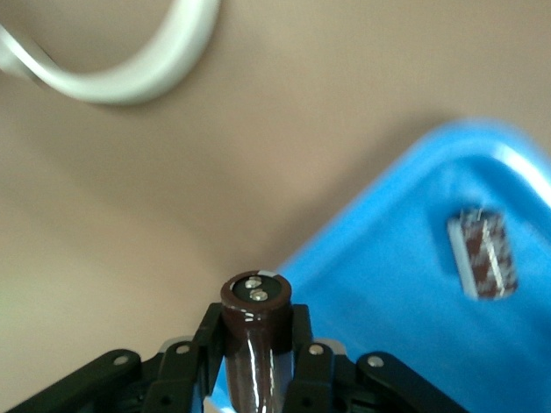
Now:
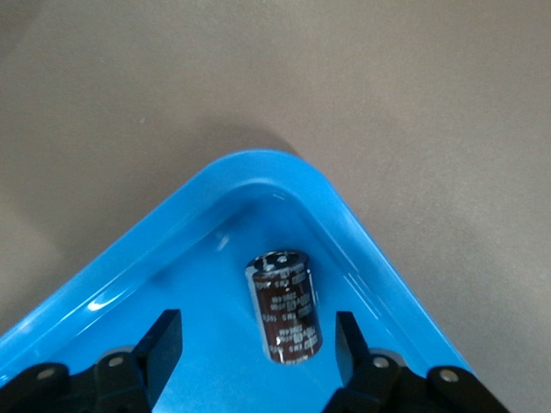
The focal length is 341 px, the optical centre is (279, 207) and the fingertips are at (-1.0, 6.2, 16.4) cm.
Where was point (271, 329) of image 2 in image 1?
[479, 272]
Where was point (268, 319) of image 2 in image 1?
[476, 264]
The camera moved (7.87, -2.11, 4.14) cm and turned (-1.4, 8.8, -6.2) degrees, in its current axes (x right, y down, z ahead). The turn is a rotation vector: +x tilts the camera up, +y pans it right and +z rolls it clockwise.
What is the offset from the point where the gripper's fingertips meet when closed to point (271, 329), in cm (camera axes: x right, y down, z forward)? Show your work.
In image 1: (479, 272)
Lens distortion: small
With the camera's turn undone = (479, 272) rotated by (1.4, -8.8, 6.2) degrees = (406, 276)
Parallax in x = 406 - 271 = 135 px
Pixels from centre = 406 - 279 = 127 px
Depth = (focal length * move right - pixels from centre * move ahead) / parallax = (341 * 7.87 - 127 * 4.14) / 135 = (2683.67 - 525.78) / 135 = 2157.89 / 135 = 16.0 cm
Right of the camera = (x - centre x) * depth / focal length = (271 - 279) * 16.0 / 341 = -0.4 cm
Down from the camera = (y - centre y) * depth / focal length = (329 - 207) * 16.0 / 341 = 5.7 cm
From the fingertips = (right, down, depth) - fingertips = (-0.4, 5.7, 16.0) - (-1.0, 6.2, 16.4) = (0.6, -0.5, -0.4) cm
Between the fingers? yes
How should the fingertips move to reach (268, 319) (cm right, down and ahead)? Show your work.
In image 1: (476, 264)
Lens distortion: small
With the camera's turn undone = (476, 264) rotated by (1.4, -8.8, 6.2) degrees = (405, 268)
Parallax in x = 405 - 268 = 137 px
Pixels from centre = 405 - 279 = 126 px
Depth = (focal length * move right - pixels from centre * move ahead) / parallax = (341 * 7.87 - 126 * 4.14) / 137 = (2683.67 - 521.64) / 137 = 2162.03 / 137 = 15.8 cm
Right of the camera = (x - centre x) * depth / focal length = (268 - 279) * 15.8 / 341 = -0.5 cm
Down from the camera = (y - centre y) * depth / focal length = (319 - 207) * 15.8 / 341 = 5.2 cm
From the fingertips = (right, down, depth) - fingertips = (-0.5, 5.2, 15.8) - (-1.0, 6.2, 16.4) = (0.5, -1.0, -0.6) cm
Between the fingers? maybe
